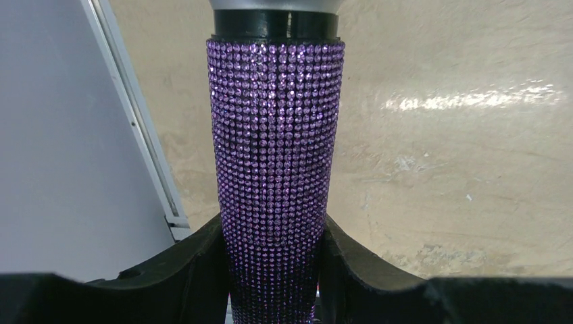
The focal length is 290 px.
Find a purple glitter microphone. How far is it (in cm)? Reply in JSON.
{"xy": [275, 47], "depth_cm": 6.8}
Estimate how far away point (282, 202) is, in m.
0.086
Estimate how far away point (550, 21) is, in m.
0.182
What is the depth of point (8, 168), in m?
0.211
